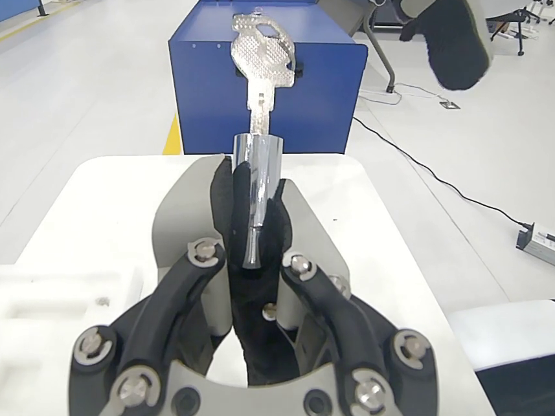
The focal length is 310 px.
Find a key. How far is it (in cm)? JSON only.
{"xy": [264, 58], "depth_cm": 12.7}
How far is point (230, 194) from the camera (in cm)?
11.5
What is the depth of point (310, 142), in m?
0.75
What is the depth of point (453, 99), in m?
2.43
